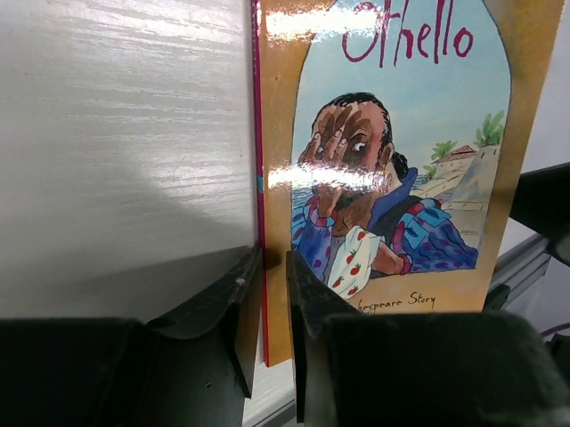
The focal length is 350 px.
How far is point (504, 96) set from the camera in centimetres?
15.2

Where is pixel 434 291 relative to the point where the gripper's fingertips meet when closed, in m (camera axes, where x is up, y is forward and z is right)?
(-0.022, 0.032, 0.083)

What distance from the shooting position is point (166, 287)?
12.4 centimetres

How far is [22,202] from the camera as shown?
89 millimetres

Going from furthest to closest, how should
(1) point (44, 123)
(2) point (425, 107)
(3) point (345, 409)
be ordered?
1. (2) point (425, 107)
2. (1) point (44, 123)
3. (3) point (345, 409)

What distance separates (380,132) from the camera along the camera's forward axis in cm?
13.6

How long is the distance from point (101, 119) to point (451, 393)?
10.1cm

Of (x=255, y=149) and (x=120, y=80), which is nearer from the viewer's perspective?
(x=120, y=80)

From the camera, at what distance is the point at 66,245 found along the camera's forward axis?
0.099 m

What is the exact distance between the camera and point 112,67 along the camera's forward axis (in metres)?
0.093

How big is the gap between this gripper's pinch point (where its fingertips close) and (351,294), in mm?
43

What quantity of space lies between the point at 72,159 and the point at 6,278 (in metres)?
0.036

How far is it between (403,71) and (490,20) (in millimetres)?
44

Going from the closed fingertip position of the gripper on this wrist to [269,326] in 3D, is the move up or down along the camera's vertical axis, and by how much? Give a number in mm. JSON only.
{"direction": "down", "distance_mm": 32}

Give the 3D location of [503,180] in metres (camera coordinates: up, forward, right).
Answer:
(0.019, 0.169, 0.106)

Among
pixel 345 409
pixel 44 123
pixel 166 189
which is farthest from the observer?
pixel 166 189

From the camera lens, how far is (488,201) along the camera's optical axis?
0.563 feet

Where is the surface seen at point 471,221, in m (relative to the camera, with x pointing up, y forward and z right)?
(-0.001, 0.173, 0.092)

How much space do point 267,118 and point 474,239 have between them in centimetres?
12.7

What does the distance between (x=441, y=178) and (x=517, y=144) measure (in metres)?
0.044

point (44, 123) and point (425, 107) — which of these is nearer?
point (44, 123)

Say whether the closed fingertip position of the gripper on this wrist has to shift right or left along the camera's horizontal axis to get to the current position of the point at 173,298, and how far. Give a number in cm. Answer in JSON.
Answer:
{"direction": "left", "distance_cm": 3.6}

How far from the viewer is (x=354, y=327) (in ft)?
0.110

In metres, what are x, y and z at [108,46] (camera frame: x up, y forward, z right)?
(0.045, 0.091, -0.047)

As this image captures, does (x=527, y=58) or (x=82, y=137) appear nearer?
(x=82, y=137)

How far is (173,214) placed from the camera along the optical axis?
0.118 meters

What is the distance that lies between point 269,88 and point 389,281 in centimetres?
10.7
